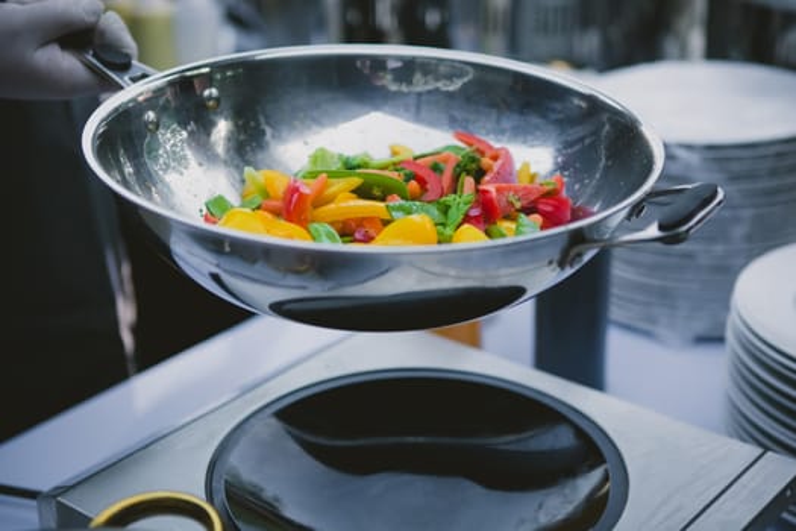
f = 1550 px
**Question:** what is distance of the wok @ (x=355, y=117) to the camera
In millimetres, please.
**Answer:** 1107

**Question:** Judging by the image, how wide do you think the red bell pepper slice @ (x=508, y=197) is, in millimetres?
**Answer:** 20

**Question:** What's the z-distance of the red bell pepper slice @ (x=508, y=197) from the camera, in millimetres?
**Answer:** 988

